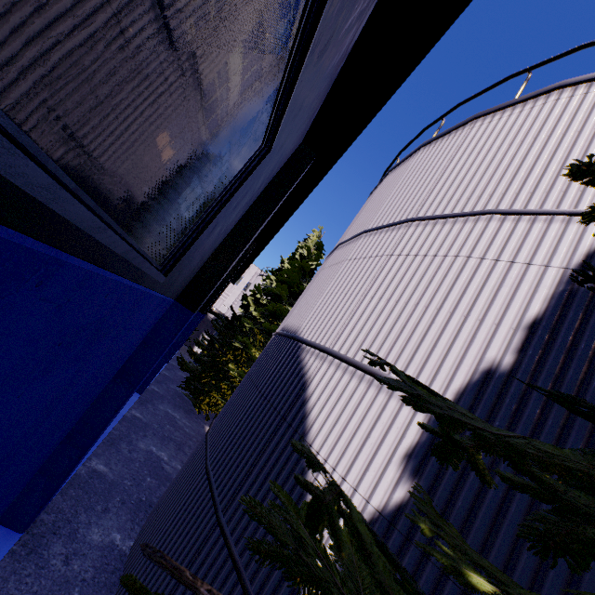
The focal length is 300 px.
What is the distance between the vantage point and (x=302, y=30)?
8.72ft

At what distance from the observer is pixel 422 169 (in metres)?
7.02

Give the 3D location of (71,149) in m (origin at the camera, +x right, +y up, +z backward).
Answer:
(-0.99, 0.65, -1.30)

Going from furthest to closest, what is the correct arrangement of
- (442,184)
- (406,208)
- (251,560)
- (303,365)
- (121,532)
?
1. (121,532)
2. (406,208)
3. (442,184)
4. (303,365)
5. (251,560)

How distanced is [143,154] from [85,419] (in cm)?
615

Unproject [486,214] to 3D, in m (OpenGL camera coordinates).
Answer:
(2.99, 1.31, -4.70)

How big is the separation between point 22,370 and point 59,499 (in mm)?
7118

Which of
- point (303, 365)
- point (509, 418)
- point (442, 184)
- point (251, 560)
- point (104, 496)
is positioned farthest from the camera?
point (104, 496)

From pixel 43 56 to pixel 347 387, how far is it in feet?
14.5

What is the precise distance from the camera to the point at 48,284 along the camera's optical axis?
161 centimetres

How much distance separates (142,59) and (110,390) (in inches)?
251

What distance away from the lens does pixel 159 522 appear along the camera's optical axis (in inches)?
243

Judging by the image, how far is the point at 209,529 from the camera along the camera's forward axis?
4.65 metres

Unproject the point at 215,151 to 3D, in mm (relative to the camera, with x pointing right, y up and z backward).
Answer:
(-800, 1424, -2893)

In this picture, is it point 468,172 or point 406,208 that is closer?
point 468,172

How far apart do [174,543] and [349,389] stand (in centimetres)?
415

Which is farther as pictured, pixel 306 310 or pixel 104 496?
pixel 104 496

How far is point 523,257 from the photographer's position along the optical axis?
3.97 metres

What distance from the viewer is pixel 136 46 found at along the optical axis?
48.8 inches

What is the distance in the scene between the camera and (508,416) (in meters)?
3.12

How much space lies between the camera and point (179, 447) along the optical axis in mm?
12703

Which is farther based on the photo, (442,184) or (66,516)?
(66,516)

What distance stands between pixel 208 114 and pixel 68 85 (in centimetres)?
132
